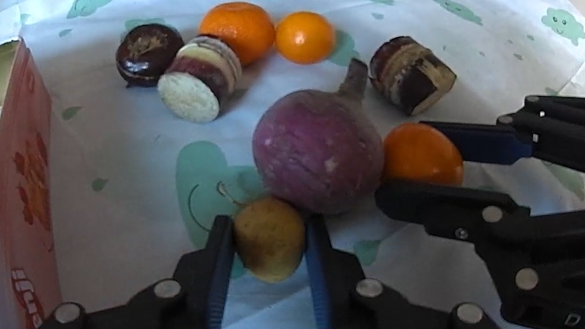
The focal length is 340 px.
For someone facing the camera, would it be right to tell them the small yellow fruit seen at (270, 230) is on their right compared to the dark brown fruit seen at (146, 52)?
No.
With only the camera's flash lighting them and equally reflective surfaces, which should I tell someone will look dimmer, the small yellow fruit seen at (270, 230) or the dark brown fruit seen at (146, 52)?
The dark brown fruit.
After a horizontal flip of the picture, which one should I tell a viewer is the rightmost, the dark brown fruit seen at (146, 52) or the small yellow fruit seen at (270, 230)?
The dark brown fruit.
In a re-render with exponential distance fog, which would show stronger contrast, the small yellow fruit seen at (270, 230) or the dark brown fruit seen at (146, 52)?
The small yellow fruit.
